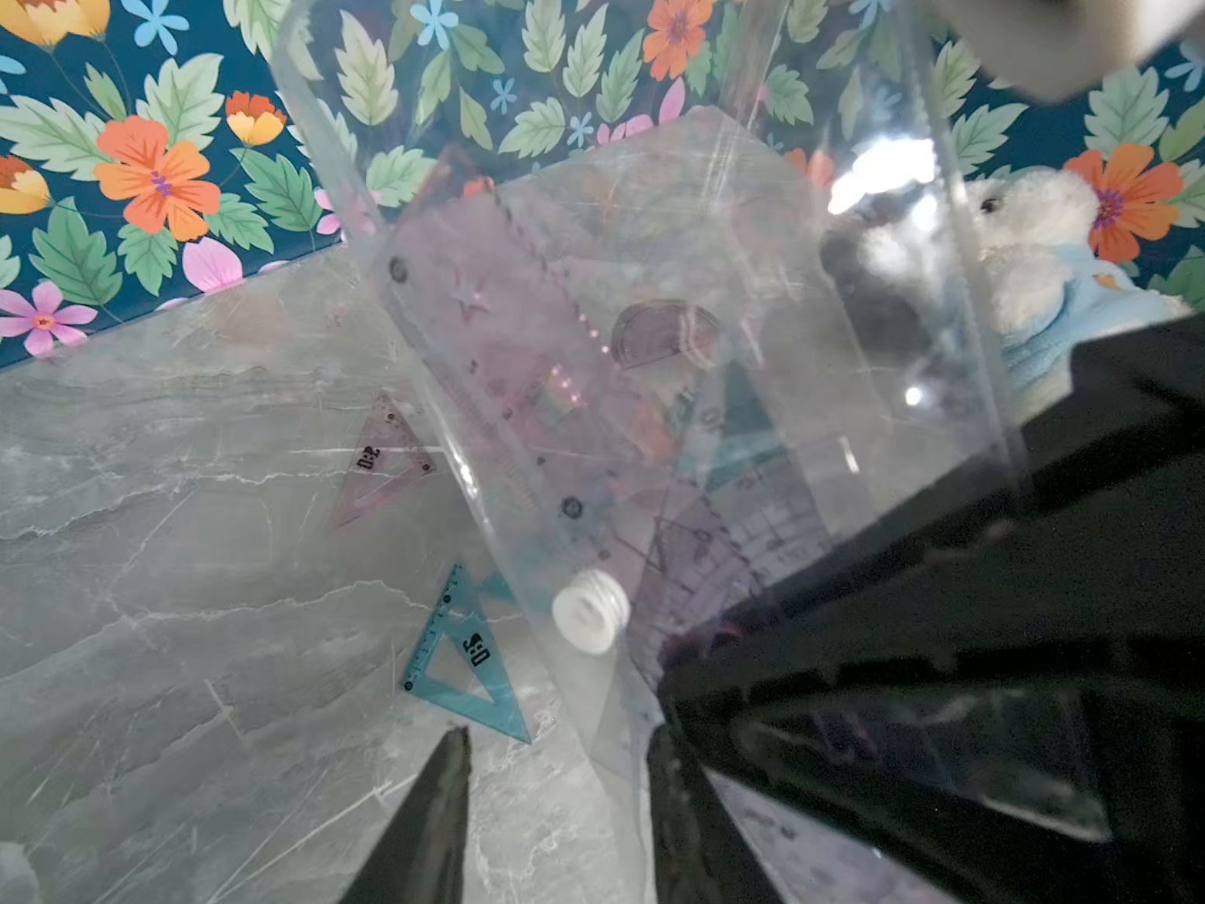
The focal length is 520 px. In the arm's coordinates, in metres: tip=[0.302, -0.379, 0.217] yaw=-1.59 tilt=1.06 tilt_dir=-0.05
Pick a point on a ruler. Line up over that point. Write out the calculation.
Ruler: pixel (458, 619)
Where the gripper would land: (552, 800)
Gap right in the picture ≈ -0.058 m
Gap up in the picture ≈ 0.087 m
Picture right, in the arm's axes = (cos(yaw), sin(yaw)) = (cos(-1.59), sin(-1.59)) = (-0.019, -1.000)
Picture up, in the arm's axes = (-sin(yaw), cos(yaw)) = (1.000, -0.019)
Move = gap right · picture right + gap up · picture up = -0.058 · (-0.019, -1.000) + 0.087 · (1.000, -0.019) = (0.088, 0.056) m
Goal = tip + move = (0.302, -0.379) + (0.088, 0.056) = (0.390, -0.323) m
Distance to move = √(0.088² + 0.056²) = 0.104 m
Already lined up (within 0.02 m)? 0.104 ≥ 0.02, so no
